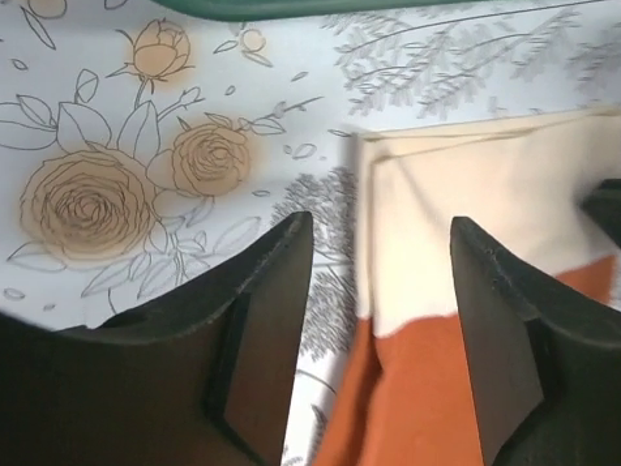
1. Tool tip moves 6 inches along its heading. Still short of the cream cloth @ (515, 174) afterwards?
no
2. Where does the cream cloth @ (515, 174) sit laterally compared with the fingertips?
right: 2.4 inches
